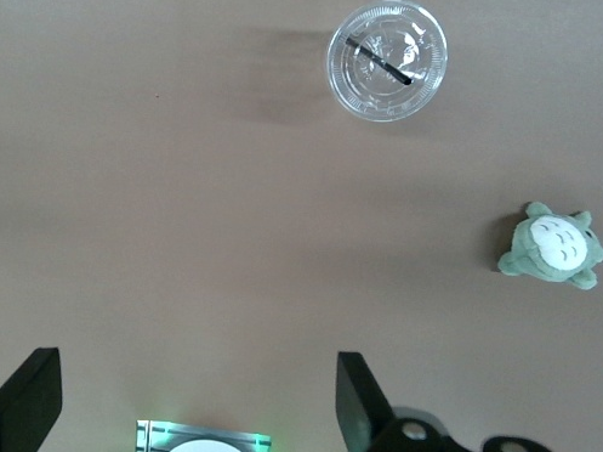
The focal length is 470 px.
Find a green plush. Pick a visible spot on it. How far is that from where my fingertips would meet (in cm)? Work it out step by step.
Where the fingertips would meet: at (203, 362), depth ≈ 16.4 cm
Green plush: at (556, 249), depth ≈ 50.8 cm
Ahead = object depth - fingertip depth = 50.8 - 16.4 = 34.4 cm
Right of the fingertips ≈ 36.2 cm
Down from the fingertips ≈ 0.4 cm
Straight-line distance = sqrt(ahead^2 + right^2 + down^2) = sqrt(34.4^2 + 36.2^2 + 0.4^2) = 49.9 cm
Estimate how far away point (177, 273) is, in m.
0.612
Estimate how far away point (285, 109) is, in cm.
54.3
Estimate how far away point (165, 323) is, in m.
0.635
